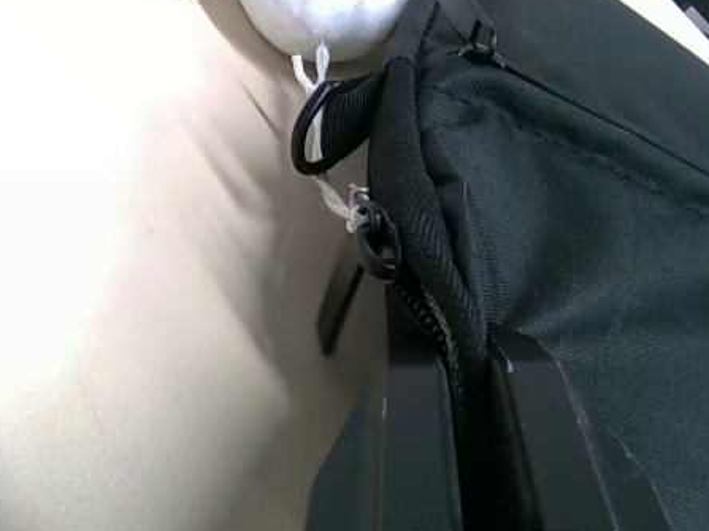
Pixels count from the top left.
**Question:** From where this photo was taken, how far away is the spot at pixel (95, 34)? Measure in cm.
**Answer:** about 16.3 cm

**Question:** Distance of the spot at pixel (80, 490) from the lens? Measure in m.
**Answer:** about 0.100 m

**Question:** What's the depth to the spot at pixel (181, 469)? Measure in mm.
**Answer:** about 108 mm

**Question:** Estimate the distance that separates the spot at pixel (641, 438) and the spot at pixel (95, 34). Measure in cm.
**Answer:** about 15.7 cm

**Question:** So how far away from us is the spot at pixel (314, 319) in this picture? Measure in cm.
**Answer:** about 13.7 cm

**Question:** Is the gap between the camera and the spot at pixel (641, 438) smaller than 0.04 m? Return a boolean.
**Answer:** false

